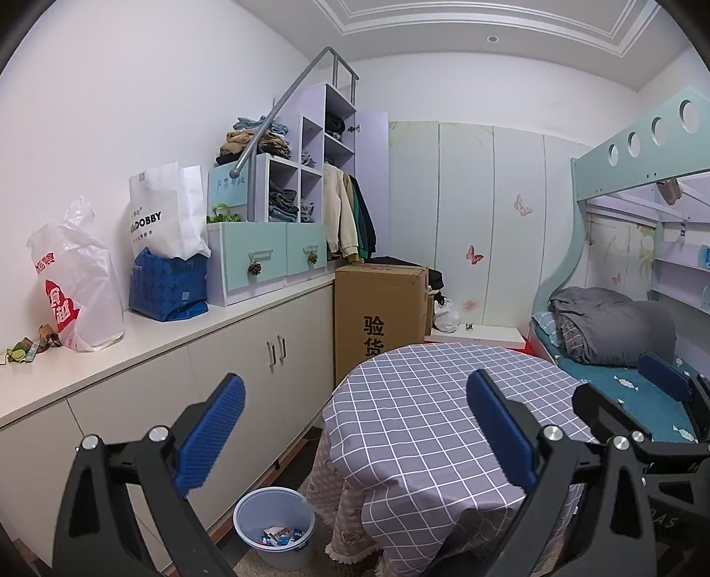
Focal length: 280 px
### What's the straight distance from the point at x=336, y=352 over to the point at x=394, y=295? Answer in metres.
0.46

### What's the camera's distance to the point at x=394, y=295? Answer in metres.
1.34

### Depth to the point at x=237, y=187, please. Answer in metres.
1.09

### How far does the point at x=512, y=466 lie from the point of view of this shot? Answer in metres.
0.06

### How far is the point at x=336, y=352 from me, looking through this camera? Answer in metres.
1.50

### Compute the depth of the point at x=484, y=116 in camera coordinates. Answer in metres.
1.63

